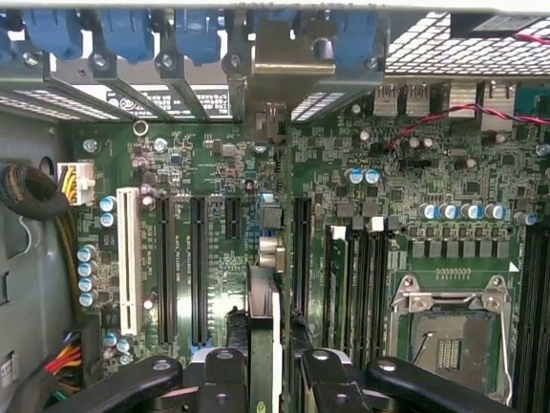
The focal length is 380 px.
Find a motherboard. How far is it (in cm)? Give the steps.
Location: (402, 235)
Endpoints: (78, 222), (524, 253)
Apparent size = sqrt((524 - 78)**2 + (253 - 222)**2) = 447 px
Real size ~ 27.4 cm
Distance = focal length * real size / apparent size = 380 * 27.4 / 447 = 23.3 cm
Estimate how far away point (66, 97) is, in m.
0.139
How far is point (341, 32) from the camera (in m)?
0.101
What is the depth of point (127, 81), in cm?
12.2
